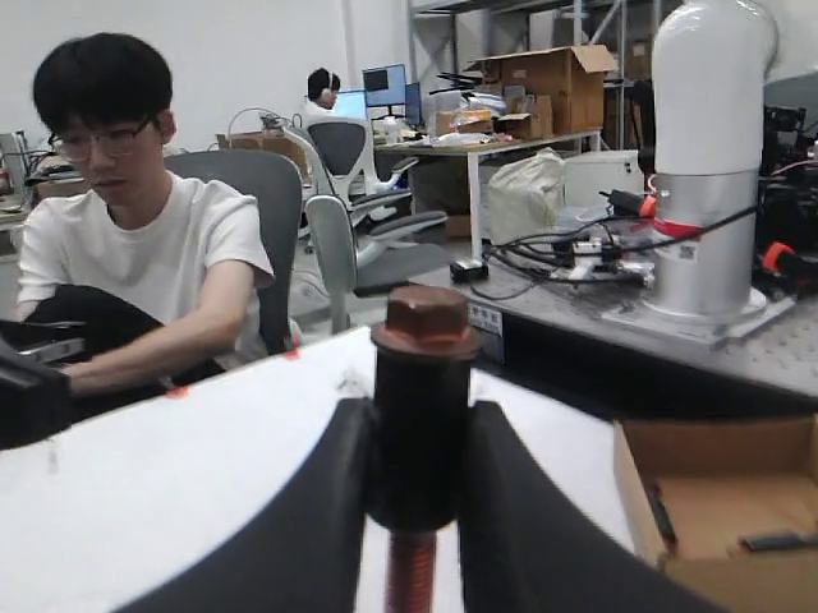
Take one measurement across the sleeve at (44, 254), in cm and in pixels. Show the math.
True span ~ 14.2 cm
Opposite edges: (42, 299), (48, 207)
Span in pixels = sqrt((48 - 42)**2 + (299 - 207)**2) = 92 px
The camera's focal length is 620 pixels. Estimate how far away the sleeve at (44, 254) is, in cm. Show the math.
Distance = focal length * true span / span in pixels = 620 * 14.2 / 92 = 95.7 cm
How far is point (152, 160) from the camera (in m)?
0.889
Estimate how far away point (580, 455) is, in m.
0.538
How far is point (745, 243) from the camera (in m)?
0.600
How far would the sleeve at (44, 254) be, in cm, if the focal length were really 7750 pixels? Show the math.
Distance = focal length * true span / span in pixels = 7750 * 14.2 / 92 = 1196.2 cm
